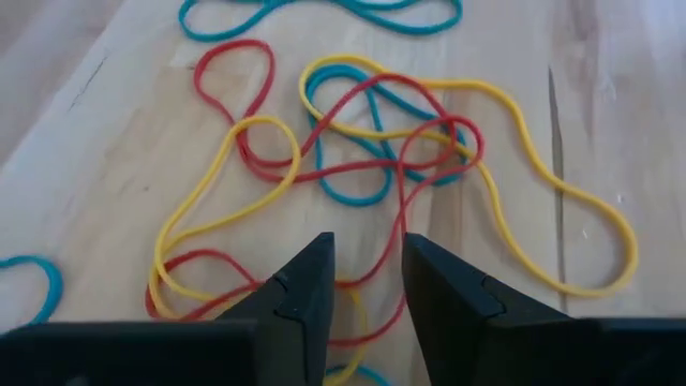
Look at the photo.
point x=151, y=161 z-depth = 14.3 centimeters.
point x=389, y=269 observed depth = 11.7 centimeters.
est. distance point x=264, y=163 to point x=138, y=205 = 5.1 centimeters.
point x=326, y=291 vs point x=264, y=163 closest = Point x=326, y=291.
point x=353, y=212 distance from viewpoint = 12.7 centimeters.
